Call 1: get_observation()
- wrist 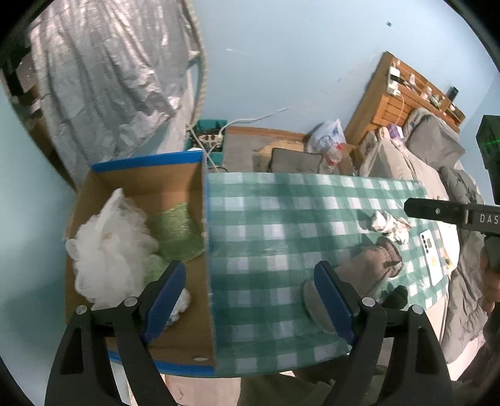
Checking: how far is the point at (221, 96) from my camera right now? That's 111.3 cm.
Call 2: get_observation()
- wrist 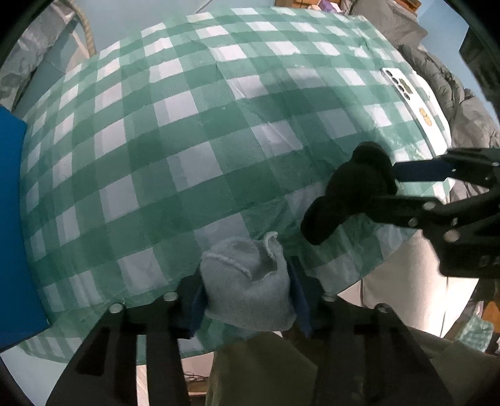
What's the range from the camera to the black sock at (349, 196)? Looks like 11.0 cm.
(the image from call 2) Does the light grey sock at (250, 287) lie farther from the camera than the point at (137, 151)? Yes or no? No.
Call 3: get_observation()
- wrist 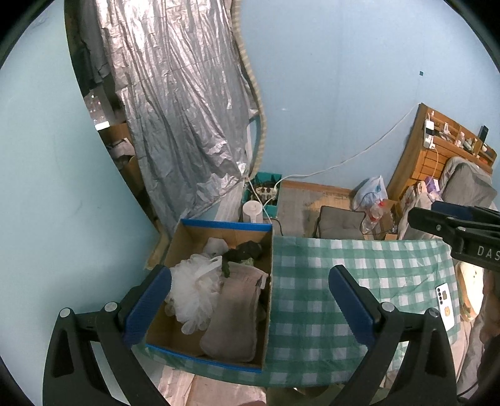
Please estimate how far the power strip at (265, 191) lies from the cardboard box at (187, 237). Close to 105.8 cm.
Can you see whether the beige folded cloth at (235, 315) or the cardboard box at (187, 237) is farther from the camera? The cardboard box, I'd say.
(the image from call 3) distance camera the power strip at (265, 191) Close to 147.0 cm.
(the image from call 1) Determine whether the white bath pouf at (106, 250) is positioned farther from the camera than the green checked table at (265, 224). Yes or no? No.
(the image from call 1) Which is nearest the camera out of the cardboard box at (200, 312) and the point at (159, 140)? It's the cardboard box at (200, 312).
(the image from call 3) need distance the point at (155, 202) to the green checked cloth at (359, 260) Approximately 54.8 cm.
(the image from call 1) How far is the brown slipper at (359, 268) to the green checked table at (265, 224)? Looks like 19.0 cm.
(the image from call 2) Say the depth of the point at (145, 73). The point at (145, 73) sits about 14.0 cm away.
